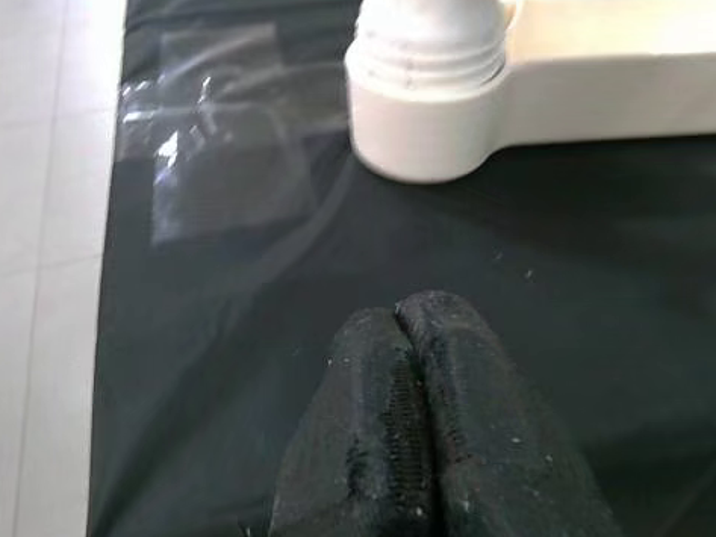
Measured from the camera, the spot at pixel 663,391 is 0.169 m away.
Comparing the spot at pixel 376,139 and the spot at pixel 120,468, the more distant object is the spot at pixel 376,139.
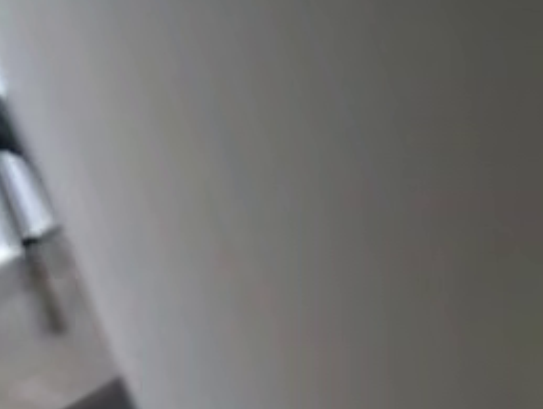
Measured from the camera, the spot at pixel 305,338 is 0.048 m away.
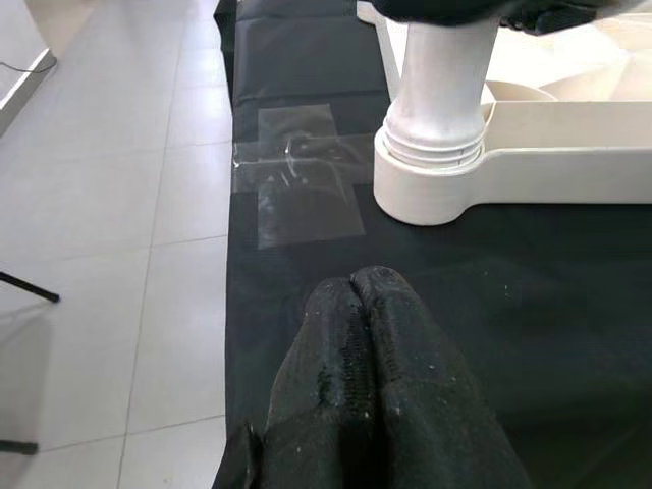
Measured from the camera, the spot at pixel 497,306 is 0.206 m away.
